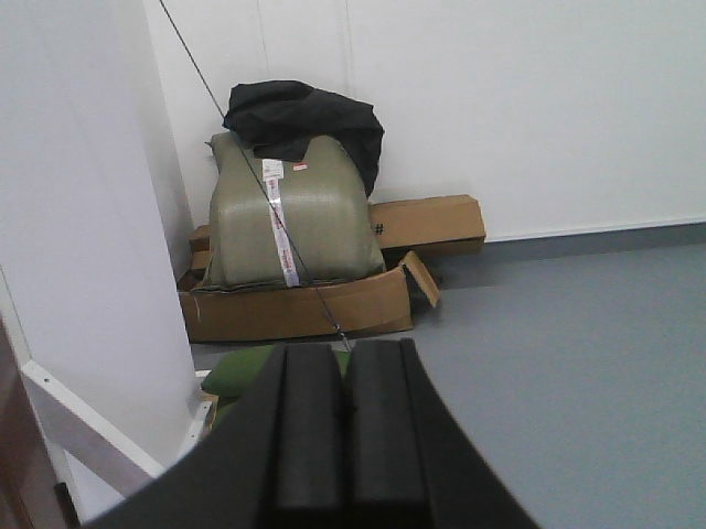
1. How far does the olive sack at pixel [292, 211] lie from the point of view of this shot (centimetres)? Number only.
192.4
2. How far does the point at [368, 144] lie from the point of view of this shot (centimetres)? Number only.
218.5
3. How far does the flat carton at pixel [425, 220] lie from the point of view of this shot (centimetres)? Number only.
220.3
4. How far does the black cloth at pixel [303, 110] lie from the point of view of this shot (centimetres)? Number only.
205.7
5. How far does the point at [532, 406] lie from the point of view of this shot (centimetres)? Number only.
156.7
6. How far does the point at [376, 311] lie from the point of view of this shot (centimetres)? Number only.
198.4
